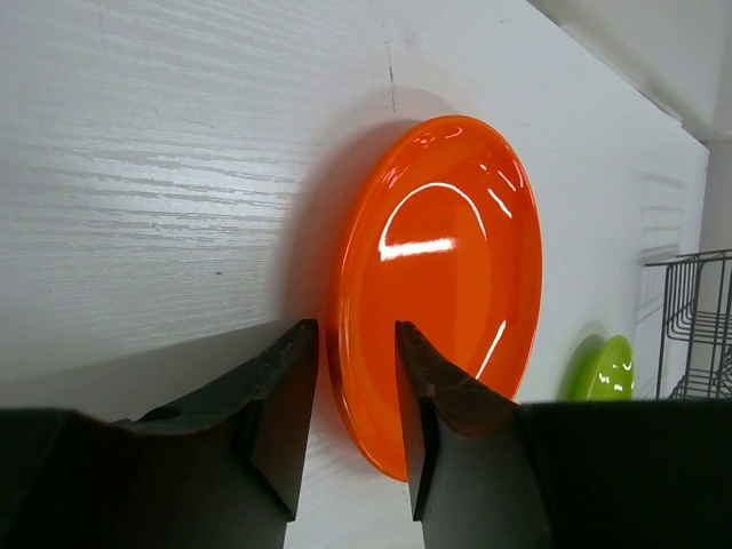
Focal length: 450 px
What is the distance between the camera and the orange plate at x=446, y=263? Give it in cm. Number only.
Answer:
19
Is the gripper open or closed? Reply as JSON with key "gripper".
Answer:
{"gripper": "open"}
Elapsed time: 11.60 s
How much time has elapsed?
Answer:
11.60 s
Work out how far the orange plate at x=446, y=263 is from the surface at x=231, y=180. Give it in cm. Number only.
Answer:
10
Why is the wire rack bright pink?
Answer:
The wire rack isn't pink; it's dark.
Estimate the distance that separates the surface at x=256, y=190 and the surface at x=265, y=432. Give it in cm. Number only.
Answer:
7
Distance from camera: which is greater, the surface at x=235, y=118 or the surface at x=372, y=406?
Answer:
surface at x=372, y=406
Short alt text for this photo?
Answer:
Gripper at an orange plate's edge
